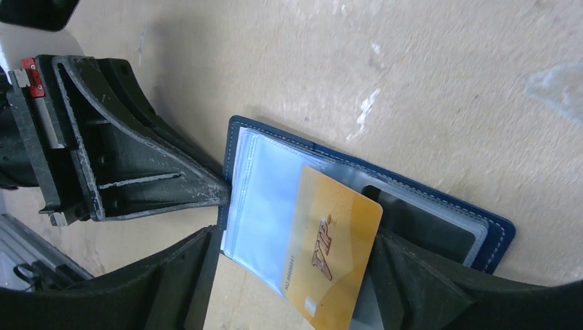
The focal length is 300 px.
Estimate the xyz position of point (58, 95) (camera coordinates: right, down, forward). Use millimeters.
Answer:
(-133, -41, 164)

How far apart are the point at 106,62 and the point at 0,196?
0.581 metres

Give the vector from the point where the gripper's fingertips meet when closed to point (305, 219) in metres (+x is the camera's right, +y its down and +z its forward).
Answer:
(0.006, 0.001, 0.010)

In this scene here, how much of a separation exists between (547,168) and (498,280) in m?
0.070

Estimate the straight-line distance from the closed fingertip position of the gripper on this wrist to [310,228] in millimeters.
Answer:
12

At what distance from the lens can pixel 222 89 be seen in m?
0.206

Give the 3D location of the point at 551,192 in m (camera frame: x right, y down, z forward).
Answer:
(0.102, 0.009, 0.118)

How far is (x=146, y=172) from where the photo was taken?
0.193 m

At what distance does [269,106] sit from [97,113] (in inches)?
4.14

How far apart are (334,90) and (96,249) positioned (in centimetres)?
36.2

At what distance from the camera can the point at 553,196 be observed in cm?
11.8

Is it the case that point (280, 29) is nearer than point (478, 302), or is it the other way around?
point (478, 302)

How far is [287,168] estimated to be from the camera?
16.6 centimetres

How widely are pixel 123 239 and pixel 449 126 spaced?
33.0 centimetres

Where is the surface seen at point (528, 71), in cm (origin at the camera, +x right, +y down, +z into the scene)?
(9.1, -3.8, 11.6)

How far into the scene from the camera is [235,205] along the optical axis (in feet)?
0.641

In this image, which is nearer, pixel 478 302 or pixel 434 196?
pixel 478 302

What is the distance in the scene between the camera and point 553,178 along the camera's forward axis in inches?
4.62

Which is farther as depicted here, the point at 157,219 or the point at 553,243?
the point at 157,219

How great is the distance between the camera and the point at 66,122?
168mm

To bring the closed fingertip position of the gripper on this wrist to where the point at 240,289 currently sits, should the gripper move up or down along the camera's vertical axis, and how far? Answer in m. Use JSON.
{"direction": "down", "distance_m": 0.066}

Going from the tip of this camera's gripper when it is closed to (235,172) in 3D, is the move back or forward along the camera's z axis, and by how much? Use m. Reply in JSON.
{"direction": "forward", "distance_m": 0.043}

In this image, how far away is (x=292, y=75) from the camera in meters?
0.175

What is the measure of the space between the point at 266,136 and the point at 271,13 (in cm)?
7.3

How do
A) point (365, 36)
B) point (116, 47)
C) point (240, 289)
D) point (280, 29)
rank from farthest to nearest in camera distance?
point (116, 47) > point (240, 289) > point (280, 29) > point (365, 36)

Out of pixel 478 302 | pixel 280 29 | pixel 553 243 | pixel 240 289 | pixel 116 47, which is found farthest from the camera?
pixel 116 47

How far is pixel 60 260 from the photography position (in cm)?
43.5
